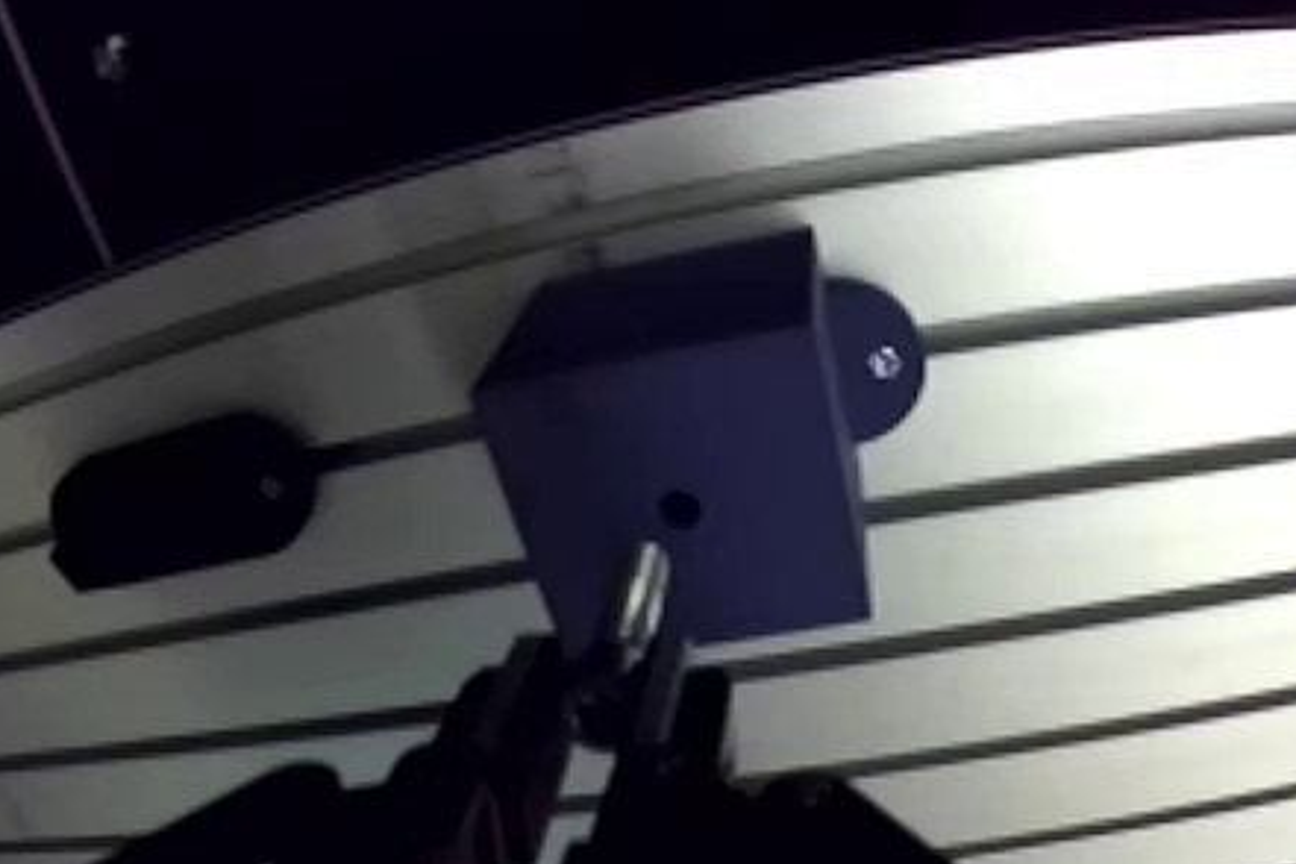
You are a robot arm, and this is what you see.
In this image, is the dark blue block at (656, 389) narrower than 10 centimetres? Yes
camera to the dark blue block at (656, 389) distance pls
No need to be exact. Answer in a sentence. The depth of the dark blue block at (656, 389) is 23 centimetres.
